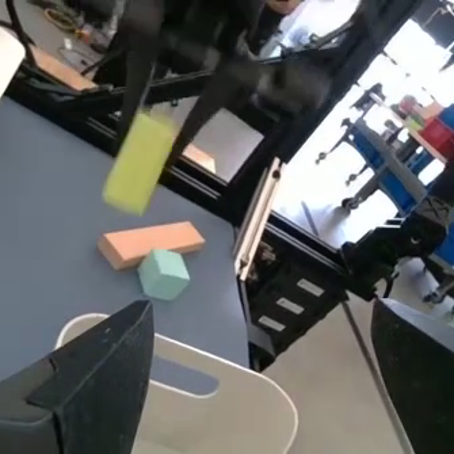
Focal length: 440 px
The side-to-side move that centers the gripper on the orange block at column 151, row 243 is 73 millimeters left.
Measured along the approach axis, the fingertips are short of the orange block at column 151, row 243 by 278 millimeters.
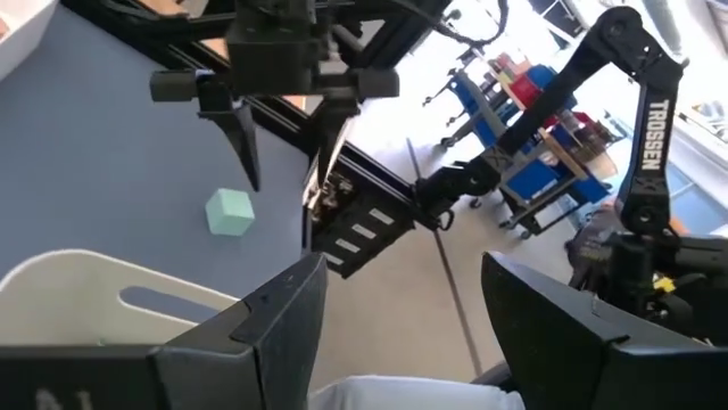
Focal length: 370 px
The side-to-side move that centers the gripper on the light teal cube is 130 millimeters left.
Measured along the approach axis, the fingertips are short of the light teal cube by 202 millimeters.
